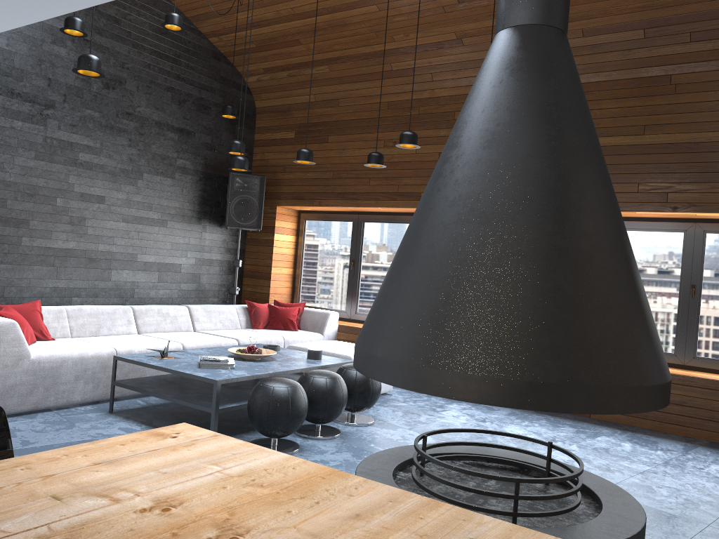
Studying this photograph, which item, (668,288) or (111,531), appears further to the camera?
(668,288)

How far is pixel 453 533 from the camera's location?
49.3 inches

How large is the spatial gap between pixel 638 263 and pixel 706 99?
5.29 ft

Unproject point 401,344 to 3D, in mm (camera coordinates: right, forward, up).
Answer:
(142, 2111, -258)

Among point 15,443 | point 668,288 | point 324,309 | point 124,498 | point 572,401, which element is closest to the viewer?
point 124,498

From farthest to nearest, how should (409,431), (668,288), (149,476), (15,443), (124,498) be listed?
(668,288), (409,431), (15,443), (149,476), (124,498)

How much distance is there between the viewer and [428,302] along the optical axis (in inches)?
82.8

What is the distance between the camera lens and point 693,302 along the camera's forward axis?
230 inches

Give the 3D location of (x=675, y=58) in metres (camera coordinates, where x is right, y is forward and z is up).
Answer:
(2.83, 5.57, 1.88)

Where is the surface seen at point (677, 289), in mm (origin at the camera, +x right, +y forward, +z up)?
(3029, 5937, -203)

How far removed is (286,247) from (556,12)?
20.7 feet

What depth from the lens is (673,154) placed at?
5.58 metres

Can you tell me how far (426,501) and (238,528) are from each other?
44cm

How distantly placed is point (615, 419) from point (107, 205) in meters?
5.56

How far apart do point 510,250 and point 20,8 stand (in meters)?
2.34

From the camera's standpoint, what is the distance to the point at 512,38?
2353 millimetres

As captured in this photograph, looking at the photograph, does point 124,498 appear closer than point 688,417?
Yes

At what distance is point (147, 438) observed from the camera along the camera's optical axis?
5.61 feet

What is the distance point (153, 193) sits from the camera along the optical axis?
7.17 meters

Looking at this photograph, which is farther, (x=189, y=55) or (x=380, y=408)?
(x=189, y=55)

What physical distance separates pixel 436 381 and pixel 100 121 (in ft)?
19.0

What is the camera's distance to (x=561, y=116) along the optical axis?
2217 millimetres

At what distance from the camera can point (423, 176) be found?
6982mm
